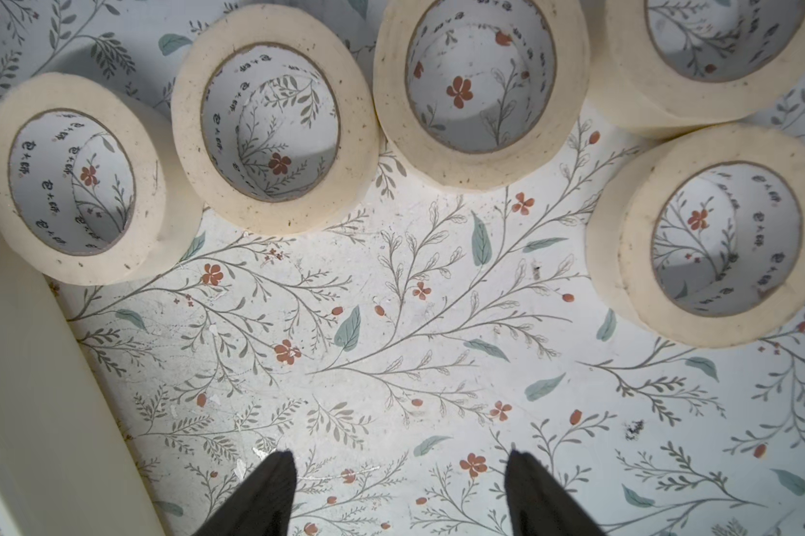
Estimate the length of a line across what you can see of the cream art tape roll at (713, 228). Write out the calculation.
Real size ≈ 12.0 cm
Edges: (675, 139), (755, 339)
Size in the image = √((755 - 675)² + (339 - 139)²) = 215 px
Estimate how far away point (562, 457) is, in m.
0.25
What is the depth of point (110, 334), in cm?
24.9
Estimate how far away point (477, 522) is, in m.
0.26
